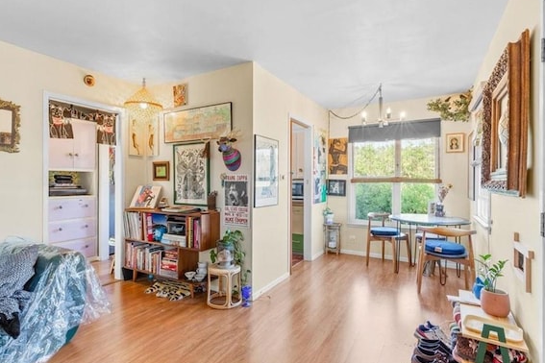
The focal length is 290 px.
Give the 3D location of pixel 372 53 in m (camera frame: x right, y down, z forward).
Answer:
(0.97, -1.25, 2.96)

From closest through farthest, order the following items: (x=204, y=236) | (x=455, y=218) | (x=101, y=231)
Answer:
(x=204, y=236) < (x=455, y=218) < (x=101, y=231)

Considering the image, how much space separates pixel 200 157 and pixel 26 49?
6.23ft

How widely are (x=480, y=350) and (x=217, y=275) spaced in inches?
83.8

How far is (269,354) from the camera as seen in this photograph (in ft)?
6.84

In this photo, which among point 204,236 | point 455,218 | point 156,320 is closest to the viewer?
point 156,320

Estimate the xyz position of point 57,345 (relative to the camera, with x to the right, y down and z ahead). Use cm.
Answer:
(-146, 111, 191)

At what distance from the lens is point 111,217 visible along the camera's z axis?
478 centimetres

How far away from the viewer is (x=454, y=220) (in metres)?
3.62

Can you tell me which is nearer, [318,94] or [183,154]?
[183,154]

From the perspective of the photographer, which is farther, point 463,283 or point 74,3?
point 463,283

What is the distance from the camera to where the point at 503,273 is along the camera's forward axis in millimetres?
2167

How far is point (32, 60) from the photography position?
9.14 ft

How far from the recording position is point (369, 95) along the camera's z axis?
171 inches

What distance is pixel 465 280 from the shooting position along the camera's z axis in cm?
344

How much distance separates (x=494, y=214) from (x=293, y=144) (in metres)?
3.26

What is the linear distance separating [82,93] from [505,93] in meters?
3.80

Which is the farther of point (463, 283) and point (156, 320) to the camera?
point (463, 283)

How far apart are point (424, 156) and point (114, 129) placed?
14.4 ft

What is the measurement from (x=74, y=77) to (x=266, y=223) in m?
2.63

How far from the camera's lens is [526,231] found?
1.61 metres

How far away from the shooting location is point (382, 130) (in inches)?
188

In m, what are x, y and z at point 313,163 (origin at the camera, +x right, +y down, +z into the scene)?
(0.64, -0.27, 4.64)
